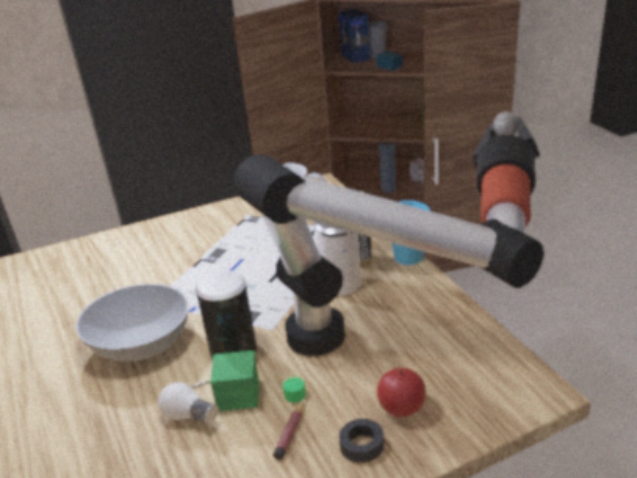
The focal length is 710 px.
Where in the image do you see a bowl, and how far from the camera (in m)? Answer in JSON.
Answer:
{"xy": [133, 322], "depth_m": 1.100}

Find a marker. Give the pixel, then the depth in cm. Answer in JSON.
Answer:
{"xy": [288, 433], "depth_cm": 86.8}

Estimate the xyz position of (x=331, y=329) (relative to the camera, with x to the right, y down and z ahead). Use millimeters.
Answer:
(18, 128, 999)

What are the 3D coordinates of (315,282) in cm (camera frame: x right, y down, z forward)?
(-0.3, 5.8, 94.5)

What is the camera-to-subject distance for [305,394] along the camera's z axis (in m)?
0.939

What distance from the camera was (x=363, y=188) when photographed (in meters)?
2.766

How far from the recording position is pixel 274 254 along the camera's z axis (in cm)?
124.8

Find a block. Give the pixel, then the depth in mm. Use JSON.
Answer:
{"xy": [235, 381], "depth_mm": 907}

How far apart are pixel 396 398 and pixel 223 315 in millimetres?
258

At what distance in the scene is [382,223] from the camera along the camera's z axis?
856 mm

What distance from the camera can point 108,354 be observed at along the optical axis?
3.251 ft

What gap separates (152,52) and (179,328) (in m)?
2.036

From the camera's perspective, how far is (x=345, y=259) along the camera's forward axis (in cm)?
108.7

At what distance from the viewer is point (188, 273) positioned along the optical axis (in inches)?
48.01

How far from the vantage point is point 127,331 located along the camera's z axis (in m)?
1.089

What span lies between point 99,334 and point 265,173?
1.268ft
